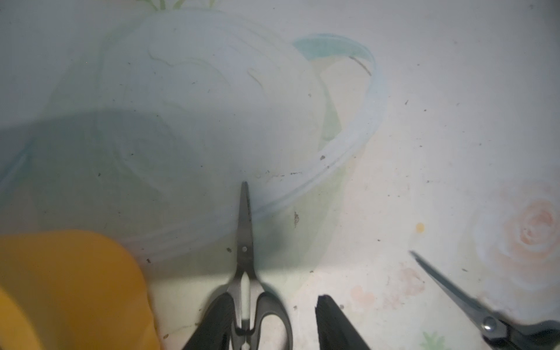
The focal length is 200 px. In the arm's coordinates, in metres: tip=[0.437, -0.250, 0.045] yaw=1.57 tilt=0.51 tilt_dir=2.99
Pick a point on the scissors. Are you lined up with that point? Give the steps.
Scissors: pixel (504, 334)
Spot straight below the gripper: (271, 270)
Gap right in the image ≈ 0.162 m
Gap up in the image ≈ -0.047 m
Image right, in the arm's axes = (cos(yaw), sin(yaw)) = (cos(1.57), sin(1.57)) = (0.001, 1.000)
Image up, in the arm's axes = (-sin(yaw), cos(yaw)) = (-1.000, 0.001)
Move = gap right × image right + gap up × image up = 0.162 × (0.001, 1.000) + (-0.047) × (-1.000, 0.001) = (0.047, 0.162) m
Target = tip + move = (0.437, -0.250) + (0.047, 0.162) = (0.484, -0.088) m
Distance to move = √(0.047² + 0.162²) = 0.169 m
Lined up (within 0.02 m)? 0.169 ≥ 0.02, so no
